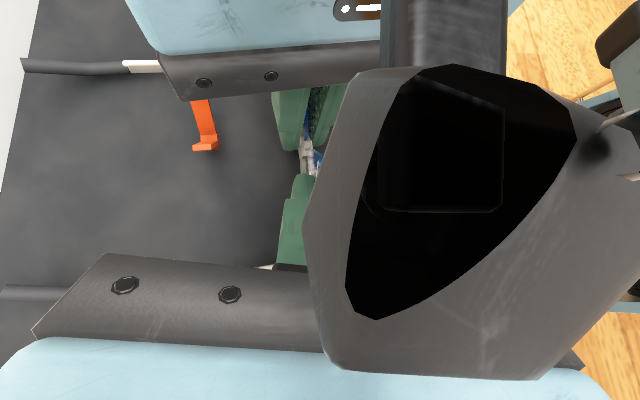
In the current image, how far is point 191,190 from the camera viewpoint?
0.167 meters

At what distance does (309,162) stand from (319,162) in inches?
1.45

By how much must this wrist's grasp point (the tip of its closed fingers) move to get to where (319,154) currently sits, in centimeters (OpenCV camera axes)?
(0.3, -1.8, -1.6)

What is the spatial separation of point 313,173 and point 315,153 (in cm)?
1.3

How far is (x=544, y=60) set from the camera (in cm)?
152.3

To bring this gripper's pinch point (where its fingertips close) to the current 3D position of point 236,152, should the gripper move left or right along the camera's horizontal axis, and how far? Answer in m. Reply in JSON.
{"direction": "left", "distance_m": 0.053}

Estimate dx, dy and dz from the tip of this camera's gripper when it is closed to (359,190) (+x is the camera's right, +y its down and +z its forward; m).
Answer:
(0.006, 0.005, -0.133)

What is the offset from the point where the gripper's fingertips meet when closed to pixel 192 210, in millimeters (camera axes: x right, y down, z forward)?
(-76, 12, 12)

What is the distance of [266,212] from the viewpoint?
17.2cm

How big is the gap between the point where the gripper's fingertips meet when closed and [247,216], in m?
0.049

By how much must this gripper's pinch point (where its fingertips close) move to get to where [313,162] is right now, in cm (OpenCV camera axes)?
(0.0, -1.6, -0.2)

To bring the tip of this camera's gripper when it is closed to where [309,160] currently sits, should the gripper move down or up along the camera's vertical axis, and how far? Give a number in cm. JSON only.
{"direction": "up", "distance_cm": 1.9}

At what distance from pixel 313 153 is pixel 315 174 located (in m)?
0.014

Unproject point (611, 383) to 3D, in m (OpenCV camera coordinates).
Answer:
(1.245, 0.783, 1.126)

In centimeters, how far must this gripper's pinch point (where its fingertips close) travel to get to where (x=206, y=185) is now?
7.2

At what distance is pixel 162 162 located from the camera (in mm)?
168

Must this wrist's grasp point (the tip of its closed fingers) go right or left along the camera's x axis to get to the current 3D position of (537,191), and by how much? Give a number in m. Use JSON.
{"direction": "right", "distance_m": 0.029}

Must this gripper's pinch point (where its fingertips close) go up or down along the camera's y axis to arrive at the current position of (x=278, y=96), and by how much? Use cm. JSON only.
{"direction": "up", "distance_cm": 4.3}

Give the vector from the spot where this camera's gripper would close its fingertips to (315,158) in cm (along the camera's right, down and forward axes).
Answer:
(0.1, -1.7, -1.0)

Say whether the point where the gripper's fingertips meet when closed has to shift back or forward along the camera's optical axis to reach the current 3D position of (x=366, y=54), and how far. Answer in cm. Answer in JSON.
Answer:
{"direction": "back", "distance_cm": 6.6}
